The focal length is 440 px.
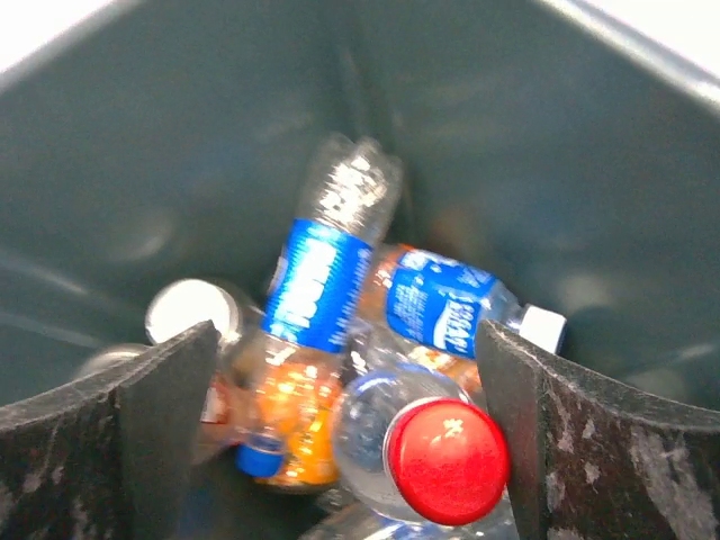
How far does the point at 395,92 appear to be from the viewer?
0.267 m

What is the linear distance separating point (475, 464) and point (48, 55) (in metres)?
0.225

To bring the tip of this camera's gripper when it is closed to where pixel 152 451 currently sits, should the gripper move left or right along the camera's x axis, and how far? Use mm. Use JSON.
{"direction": "left", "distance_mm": 44}

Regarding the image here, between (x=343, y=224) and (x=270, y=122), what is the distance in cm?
7.9

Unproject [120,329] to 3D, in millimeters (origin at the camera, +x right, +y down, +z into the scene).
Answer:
(-160, 37, 289)

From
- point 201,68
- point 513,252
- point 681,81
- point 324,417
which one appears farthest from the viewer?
point 324,417

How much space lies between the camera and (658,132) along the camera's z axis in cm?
15.1

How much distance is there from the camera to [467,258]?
0.332 m

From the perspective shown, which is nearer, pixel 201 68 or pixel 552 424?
pixel 552 424

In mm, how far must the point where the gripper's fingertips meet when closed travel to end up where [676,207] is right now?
131

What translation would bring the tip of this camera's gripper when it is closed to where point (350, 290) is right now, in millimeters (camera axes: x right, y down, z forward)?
(-3, -8, 138)

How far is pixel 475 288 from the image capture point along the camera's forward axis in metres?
0.290

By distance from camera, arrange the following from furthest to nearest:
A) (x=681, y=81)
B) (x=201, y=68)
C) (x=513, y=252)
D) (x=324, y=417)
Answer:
(x=324, y=417), (x=513, y=252), (x=201, y=68), (x=681, y=81)

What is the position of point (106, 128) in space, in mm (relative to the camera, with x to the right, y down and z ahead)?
(-128, -72, 217)

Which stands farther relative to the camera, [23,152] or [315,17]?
[315,17]

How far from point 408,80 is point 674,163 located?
146mm

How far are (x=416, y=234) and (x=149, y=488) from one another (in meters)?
0.301

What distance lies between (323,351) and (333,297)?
35mm

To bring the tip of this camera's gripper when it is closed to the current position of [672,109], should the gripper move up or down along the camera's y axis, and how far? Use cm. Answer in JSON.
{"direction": "up", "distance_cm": 7.3}

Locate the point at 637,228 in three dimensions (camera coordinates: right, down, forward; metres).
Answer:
(0.116, -0.019, 0.185)

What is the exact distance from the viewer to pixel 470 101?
221 mm

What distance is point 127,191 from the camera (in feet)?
0.810

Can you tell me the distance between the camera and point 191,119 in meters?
0.242

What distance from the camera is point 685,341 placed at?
0.202m

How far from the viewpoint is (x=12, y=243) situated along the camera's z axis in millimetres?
220

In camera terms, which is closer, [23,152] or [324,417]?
[23,152]

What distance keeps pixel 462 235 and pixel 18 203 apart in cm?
26.1
